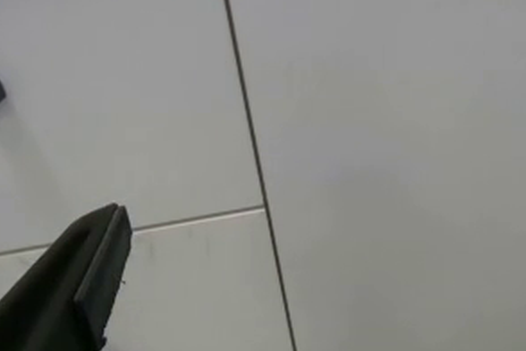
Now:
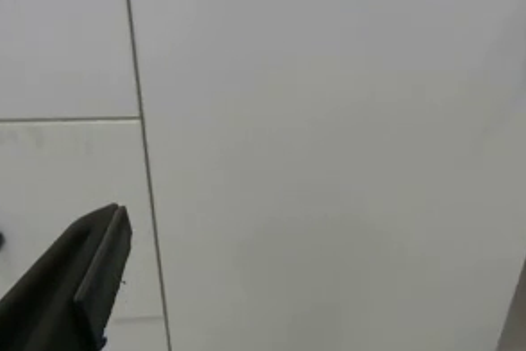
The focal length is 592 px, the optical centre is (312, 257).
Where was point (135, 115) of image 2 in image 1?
[258, 203]
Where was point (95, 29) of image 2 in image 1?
[205, 113]
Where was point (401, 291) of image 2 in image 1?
out of view
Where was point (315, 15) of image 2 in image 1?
[473, 48]
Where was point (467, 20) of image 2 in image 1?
out of view
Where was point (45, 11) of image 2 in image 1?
[144, 103]
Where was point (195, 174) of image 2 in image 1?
[334, 259]
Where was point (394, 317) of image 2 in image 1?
out of view
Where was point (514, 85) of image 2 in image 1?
out of view
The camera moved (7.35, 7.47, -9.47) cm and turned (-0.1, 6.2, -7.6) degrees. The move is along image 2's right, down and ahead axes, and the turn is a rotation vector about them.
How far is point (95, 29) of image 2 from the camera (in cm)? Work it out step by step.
Same point in image 1: (205, 113)
Lens distortion: small
With the camera's turn undone = (205, 113) rotated by (0.1, -6.2, 7.6) degrees = (158, 91)
Shift in x = 158 - 95 = 63 px
Pixels from centre = 158 - 312 = -154 px
Depth = (focal length * move right - pixels from centre * move ahead) / shift = (592 * 7.35 - (-154) * (-9.47)) / 63 = (4351.2 - 1458.38) / 63 = 2892.82 / 63 = 45.9 cm
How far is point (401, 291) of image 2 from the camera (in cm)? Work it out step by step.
Same point in image 1: out of view, so can't triangulate
Depth by eye ≈ 65.4 cm
